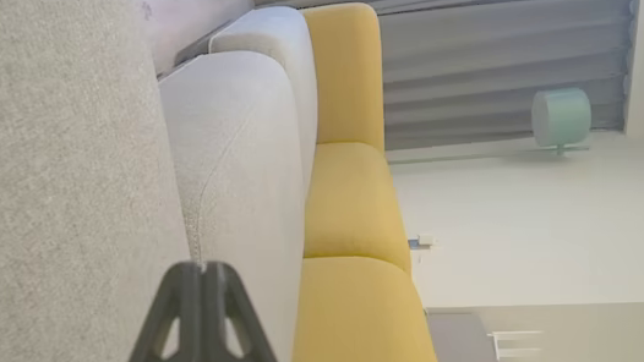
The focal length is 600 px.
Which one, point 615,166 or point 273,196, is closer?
point 273,196

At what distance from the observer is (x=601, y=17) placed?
12.197 feet

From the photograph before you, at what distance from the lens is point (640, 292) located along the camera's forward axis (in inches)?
83.01

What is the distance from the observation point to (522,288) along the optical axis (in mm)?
2169

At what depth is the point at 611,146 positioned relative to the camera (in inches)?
144.07

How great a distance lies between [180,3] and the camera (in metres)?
1.887

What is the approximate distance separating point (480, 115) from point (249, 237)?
3304mm

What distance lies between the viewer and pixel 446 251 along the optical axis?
2489 mm

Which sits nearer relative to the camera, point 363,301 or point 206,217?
point 206,217

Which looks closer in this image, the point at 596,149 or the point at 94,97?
the point at 94,97

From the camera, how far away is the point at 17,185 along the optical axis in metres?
0.188

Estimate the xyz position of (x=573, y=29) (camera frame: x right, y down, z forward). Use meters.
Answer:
(1.370, -0.833, 3.732)

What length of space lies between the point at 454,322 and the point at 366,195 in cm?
52.8

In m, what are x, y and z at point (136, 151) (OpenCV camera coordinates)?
(-0.100, -0.017, 0.314)

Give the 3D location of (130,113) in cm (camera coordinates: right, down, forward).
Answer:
(-10.2, -3.7, 31.3)

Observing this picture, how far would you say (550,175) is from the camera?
3.252 m

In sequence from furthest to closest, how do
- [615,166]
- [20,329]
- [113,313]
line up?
[615,166] → [113,313] → [20,329]

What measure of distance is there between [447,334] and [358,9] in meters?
1.581

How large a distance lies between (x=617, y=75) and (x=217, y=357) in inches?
162.87

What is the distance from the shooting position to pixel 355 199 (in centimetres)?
217.2

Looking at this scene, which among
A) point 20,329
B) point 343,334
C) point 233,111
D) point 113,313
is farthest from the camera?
point 343,334

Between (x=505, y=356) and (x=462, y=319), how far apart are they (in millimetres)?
187

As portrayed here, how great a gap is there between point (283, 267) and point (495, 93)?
3.038m
